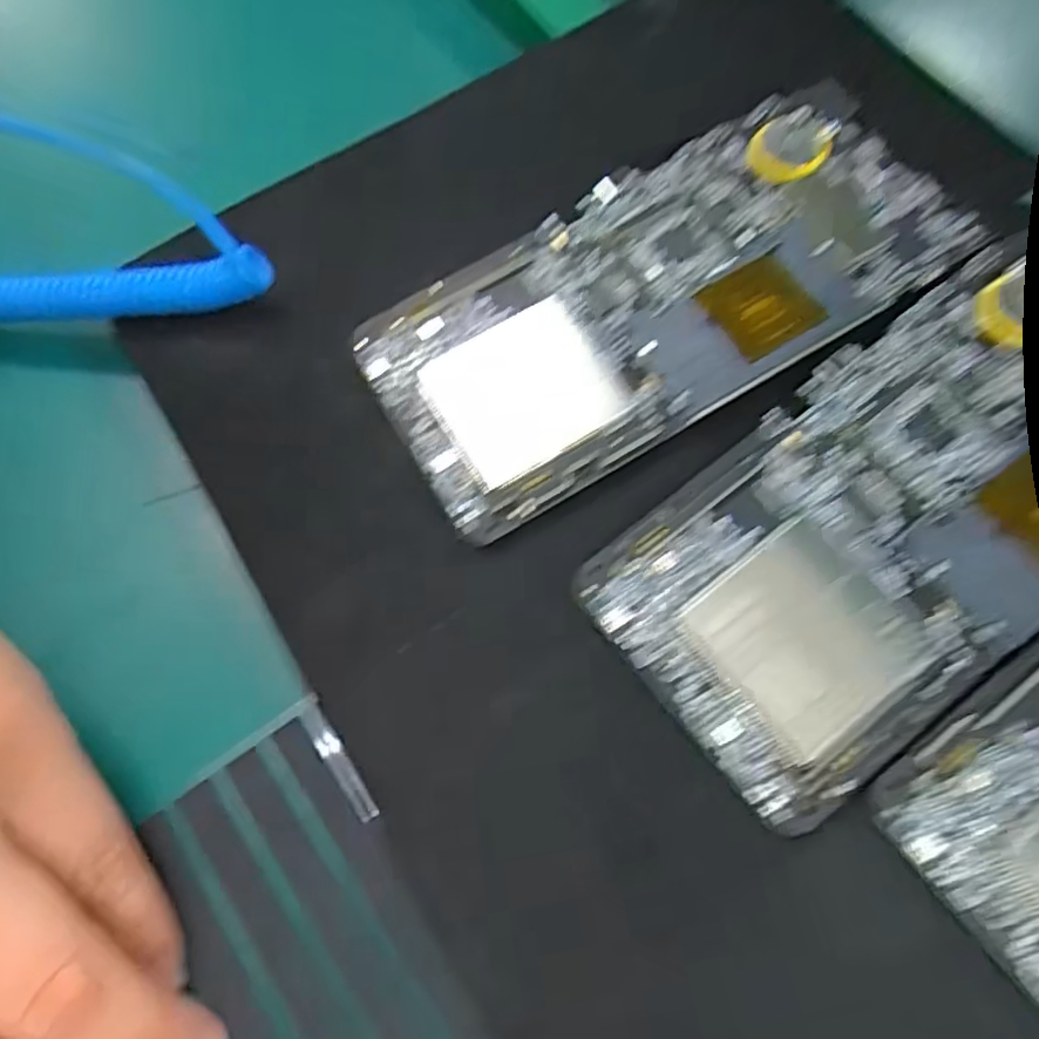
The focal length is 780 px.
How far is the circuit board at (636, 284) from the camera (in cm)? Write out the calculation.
Endpoints: (426, 481), (933, 175)
Physical size ≈ 15.4 cm
Apparent size = √((933 − 426)² + (481 − 175)²) = 592 px
Distance from the camera = focal length × physical size / apparent size = 780 × 15.4 / 592 = 20.3 cm
